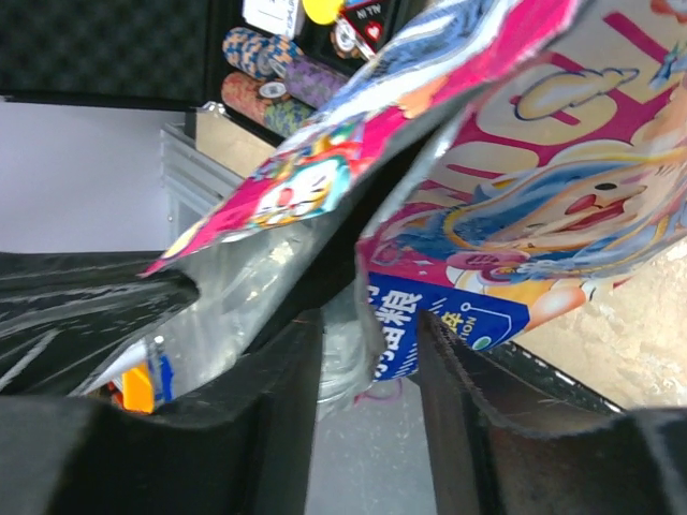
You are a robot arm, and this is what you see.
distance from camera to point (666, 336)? I'd estimate 0.334 m.
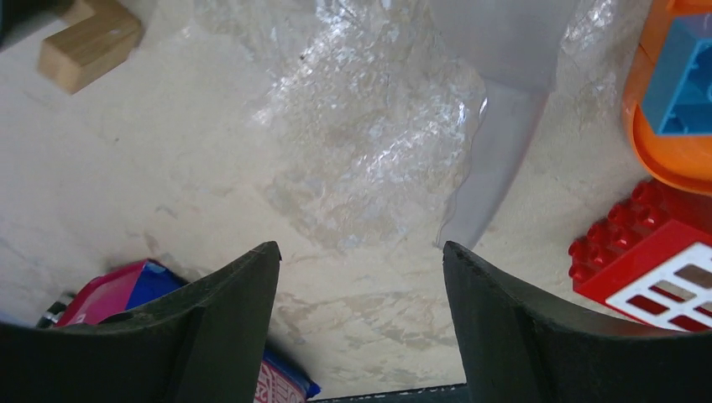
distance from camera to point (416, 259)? I'd estimate 0.258 m.
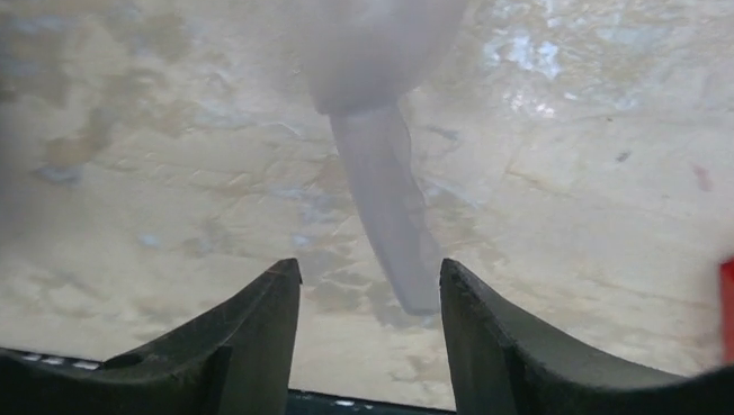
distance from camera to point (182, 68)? I'd estimate 0.186 m.
